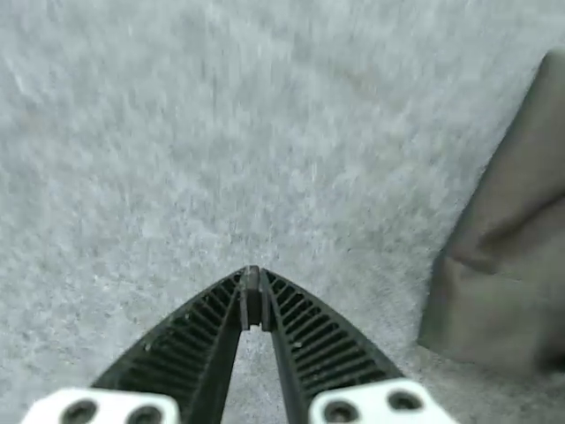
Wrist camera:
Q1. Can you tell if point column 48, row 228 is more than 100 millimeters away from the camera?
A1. Yep

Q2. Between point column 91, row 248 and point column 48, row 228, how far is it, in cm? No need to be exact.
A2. Around 2 centimeters

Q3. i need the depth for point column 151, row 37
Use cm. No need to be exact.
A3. Around 18 centimeters

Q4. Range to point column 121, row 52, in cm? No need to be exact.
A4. Around 18 centimeters

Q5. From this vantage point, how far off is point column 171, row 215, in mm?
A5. Around 191 millimeters

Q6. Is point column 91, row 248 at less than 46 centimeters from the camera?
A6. Yep

